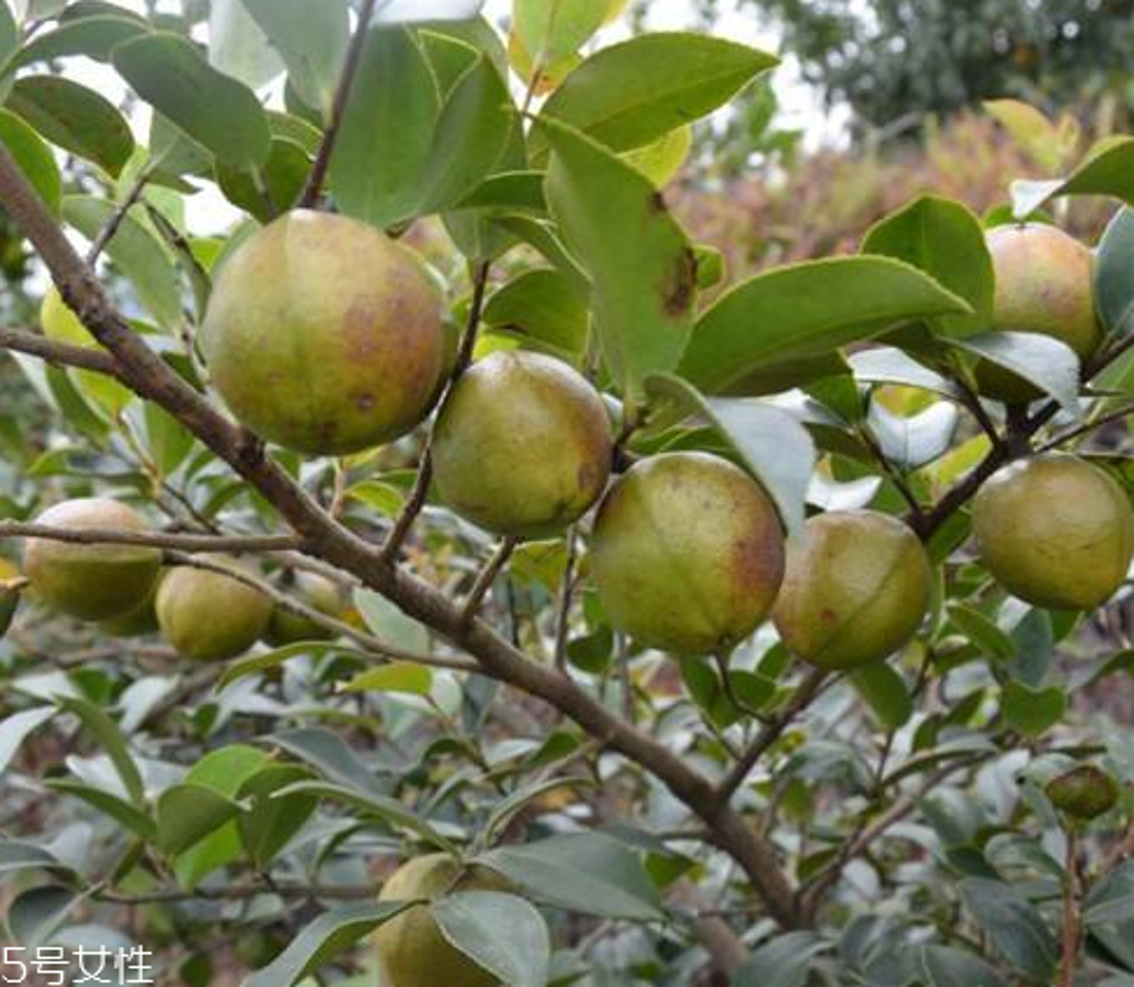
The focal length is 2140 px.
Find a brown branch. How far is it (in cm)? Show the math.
Pixel: (428, 456)
Endpoints: (390, 563), (488, 264)
Apparent span = √((488 - 390)² + (563 - 264)²) = 315 px
Physical span ≈ 5.8 cm
Depth = focal length × physical span / apparent span = 2140 × 5.8 / 315 = 39.4 cm
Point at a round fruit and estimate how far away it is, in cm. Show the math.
Pixel: (325, 334)
Endpoints: (241, 246), (409, 428)
Apparent span = √((409 - 241)² + (428 - 246)²) = 248 px
Physical span ≈ 3.9 cm
Depth = focal length × physical span / apparent span = 2140 × 3.9 / 248 = 33.7 cm
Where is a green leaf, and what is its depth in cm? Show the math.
Pixel: (806, 318)
Endpoints: (682, 360), (932, 278)
Apparent span = √((932 - 682)² + (360 - 278)²) = 263 px
Physical span ≈ 4.5 cm
Depth = focal length × physical span / apparent span = 2140 × 4.5 / 263 = 36.6 cm
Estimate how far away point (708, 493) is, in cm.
37.2
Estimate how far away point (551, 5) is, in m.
0.404
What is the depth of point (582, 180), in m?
0.344
